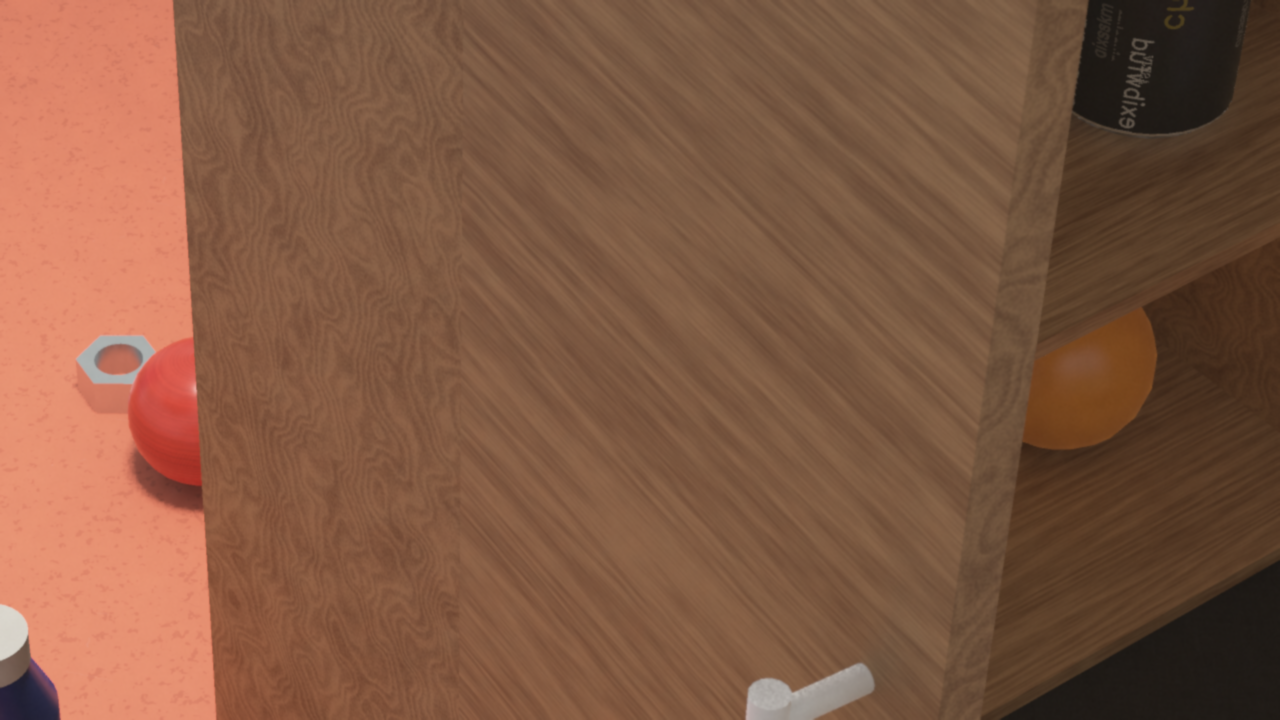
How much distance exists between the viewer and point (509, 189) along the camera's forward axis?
3.075 feet

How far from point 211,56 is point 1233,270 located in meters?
0.533

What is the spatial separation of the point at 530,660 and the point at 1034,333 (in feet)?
1.050

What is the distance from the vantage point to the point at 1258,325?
4.748 feet

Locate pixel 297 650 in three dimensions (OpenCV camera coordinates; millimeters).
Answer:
(-124, 105, 1222)

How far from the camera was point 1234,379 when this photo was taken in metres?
1.474

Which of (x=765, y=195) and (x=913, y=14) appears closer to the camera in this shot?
(x=913, y=14)

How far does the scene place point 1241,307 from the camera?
4.763 ft

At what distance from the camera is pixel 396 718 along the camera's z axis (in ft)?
3.847

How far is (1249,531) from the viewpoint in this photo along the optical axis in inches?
55.67

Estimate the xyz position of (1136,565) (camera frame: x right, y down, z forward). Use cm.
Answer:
(20.5, 8.5, 139.6)

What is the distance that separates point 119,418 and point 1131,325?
1.420 ft

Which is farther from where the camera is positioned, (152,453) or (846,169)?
(152,453)

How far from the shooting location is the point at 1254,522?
1418 millimetres

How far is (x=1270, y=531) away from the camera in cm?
141.5

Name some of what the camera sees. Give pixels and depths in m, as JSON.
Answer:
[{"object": "nut", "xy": [110, 363], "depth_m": 1.470}]

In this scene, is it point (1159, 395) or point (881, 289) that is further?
point (1159, 395)

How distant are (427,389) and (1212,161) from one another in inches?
14.90
